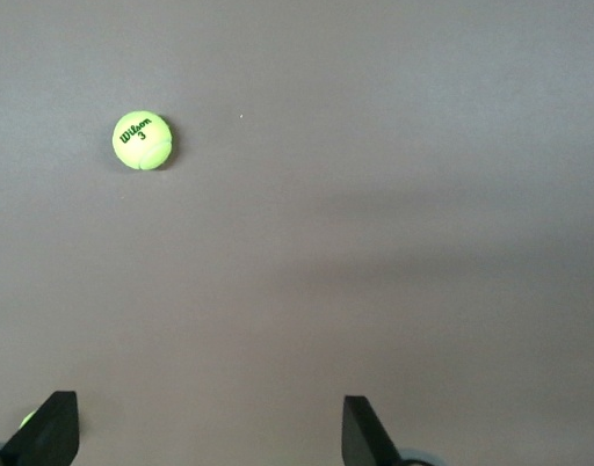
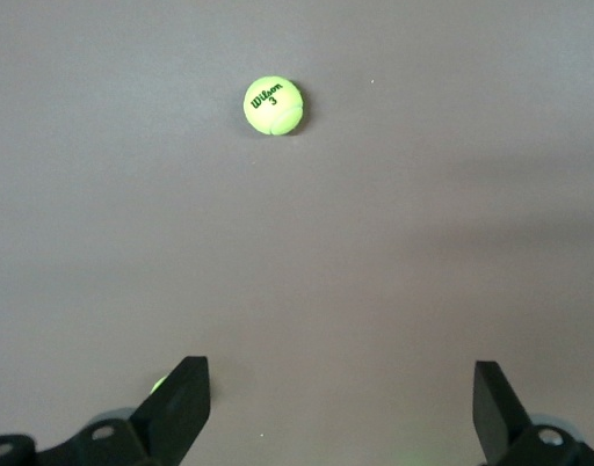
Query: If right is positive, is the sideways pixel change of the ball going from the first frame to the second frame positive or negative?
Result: positive
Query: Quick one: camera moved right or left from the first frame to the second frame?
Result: left
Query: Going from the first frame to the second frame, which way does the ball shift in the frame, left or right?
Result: right
